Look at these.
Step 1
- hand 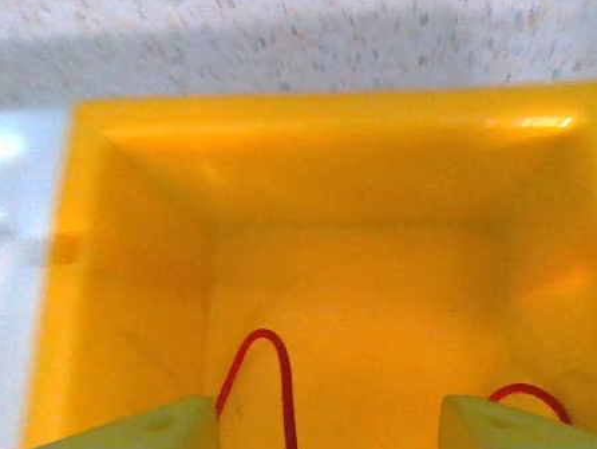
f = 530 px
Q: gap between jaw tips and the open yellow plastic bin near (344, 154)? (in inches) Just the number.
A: 2.3
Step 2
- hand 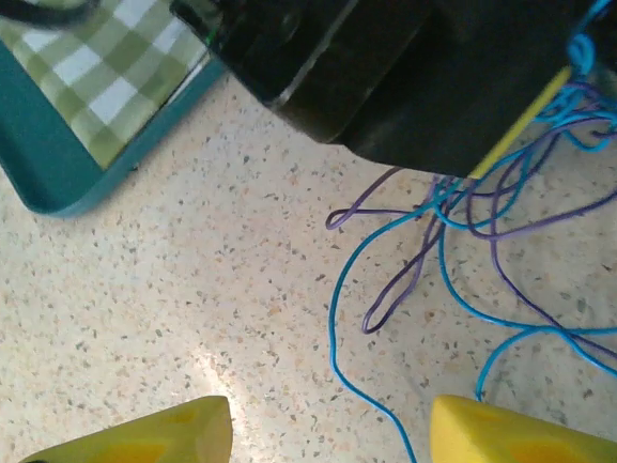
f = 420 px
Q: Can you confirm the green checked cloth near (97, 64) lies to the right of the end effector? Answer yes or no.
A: No.
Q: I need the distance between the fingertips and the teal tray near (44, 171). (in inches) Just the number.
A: 9.3
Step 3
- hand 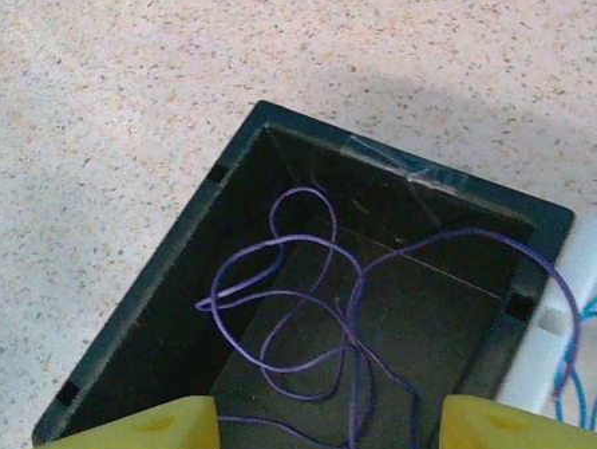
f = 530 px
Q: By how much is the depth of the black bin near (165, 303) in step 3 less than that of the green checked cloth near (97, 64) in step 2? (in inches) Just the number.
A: 2.1
